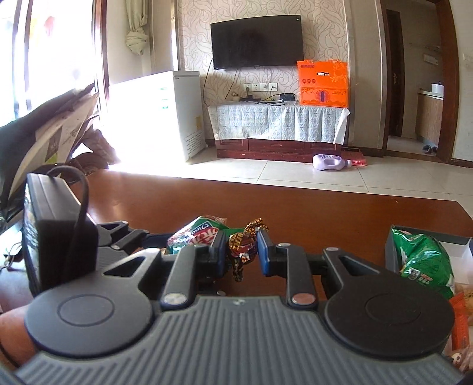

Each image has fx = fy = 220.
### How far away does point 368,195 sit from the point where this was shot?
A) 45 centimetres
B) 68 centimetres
A

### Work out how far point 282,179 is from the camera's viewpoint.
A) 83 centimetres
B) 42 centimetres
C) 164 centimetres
C

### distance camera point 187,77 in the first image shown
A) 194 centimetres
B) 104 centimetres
A

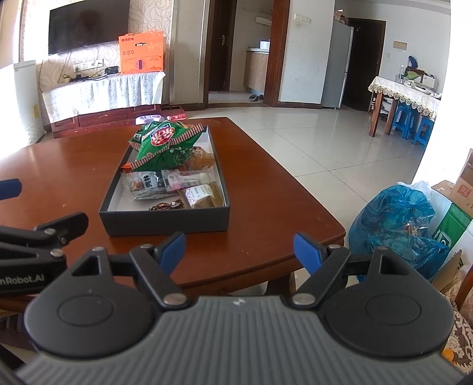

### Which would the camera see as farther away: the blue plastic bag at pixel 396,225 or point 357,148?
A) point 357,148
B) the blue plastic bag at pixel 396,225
A

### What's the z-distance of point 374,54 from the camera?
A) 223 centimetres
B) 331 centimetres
B

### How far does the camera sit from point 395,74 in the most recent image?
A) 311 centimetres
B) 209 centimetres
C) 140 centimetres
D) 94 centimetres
A

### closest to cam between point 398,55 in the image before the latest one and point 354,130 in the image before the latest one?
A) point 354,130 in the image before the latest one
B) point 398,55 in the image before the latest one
A

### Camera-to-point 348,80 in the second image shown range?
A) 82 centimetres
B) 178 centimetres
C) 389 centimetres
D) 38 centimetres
C

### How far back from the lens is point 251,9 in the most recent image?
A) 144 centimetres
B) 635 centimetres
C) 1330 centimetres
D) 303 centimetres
D

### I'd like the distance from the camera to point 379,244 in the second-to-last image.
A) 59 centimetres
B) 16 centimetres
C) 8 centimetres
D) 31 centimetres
D

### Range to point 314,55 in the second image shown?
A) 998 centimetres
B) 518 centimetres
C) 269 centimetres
C

